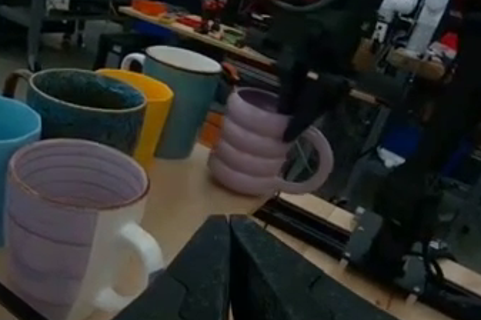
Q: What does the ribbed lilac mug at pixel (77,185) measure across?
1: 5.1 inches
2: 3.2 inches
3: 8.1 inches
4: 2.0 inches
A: 2
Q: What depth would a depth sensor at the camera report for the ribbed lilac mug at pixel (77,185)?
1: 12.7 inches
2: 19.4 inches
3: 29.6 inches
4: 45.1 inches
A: 1
